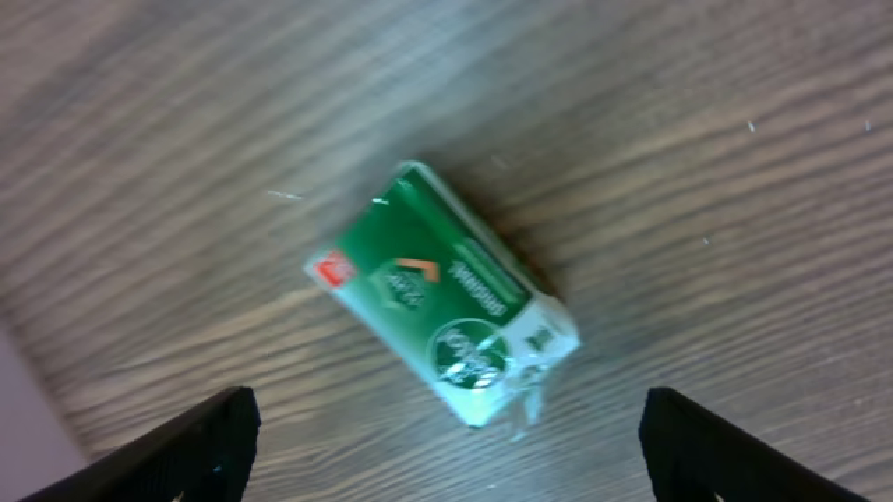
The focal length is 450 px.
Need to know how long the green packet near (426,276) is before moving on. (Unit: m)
Approx. 0.086 m
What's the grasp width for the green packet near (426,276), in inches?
Approx. 2.1 in
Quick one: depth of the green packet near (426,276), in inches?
Approx. 6.0 in
